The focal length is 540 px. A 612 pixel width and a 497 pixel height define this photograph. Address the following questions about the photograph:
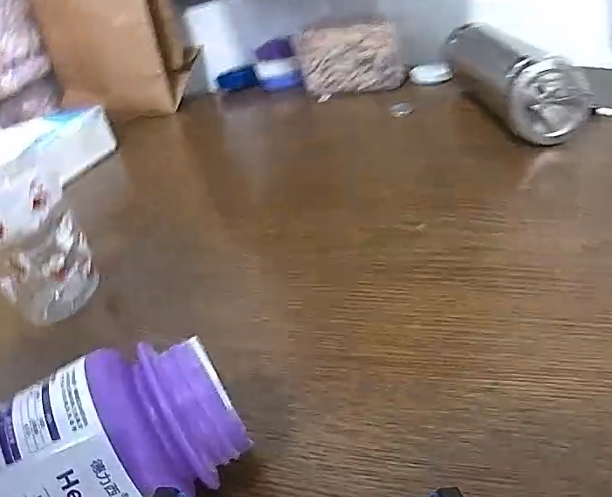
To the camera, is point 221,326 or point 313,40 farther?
point 313,40

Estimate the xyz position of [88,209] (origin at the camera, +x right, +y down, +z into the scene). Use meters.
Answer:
(-0.183, -0.039, 0.433)

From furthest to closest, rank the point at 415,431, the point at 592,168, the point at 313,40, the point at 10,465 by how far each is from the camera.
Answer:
the point at 313,40
the point at 592,168
the point at 415,431
the point at 10,465

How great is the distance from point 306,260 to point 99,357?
145mm

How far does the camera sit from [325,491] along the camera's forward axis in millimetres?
168

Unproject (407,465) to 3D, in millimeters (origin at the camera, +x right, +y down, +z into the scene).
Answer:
(35, 73, 170)

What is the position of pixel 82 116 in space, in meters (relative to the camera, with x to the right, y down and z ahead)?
(-0.224, -0.143, 0.509)

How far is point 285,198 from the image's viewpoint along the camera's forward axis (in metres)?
0.352

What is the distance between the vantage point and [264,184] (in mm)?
375

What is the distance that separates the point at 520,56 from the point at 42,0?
0.589 metres

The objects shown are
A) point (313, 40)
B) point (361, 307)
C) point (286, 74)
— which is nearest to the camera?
point (361, 307)

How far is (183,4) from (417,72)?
23.3cm

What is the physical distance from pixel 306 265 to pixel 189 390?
0.136m

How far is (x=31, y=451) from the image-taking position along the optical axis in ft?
0.441

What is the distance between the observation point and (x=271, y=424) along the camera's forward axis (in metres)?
0.199

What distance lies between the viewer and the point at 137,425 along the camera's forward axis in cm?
14.4

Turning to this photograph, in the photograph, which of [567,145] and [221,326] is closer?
[221,326]

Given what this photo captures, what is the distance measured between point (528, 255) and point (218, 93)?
1.558ft

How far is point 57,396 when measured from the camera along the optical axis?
0.147 meters

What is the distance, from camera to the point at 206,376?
0.522ft

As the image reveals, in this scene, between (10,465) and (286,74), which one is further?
(286,74)

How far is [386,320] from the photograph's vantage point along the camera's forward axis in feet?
0.762

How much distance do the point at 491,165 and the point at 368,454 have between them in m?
0.223
